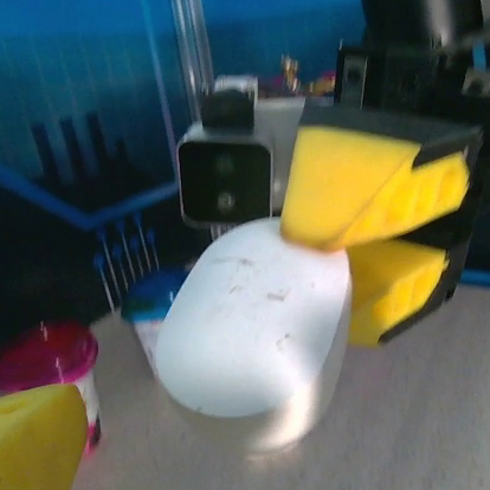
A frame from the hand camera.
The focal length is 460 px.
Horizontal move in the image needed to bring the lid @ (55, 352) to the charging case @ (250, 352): right.
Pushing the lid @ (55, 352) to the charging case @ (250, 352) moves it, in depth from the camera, closer
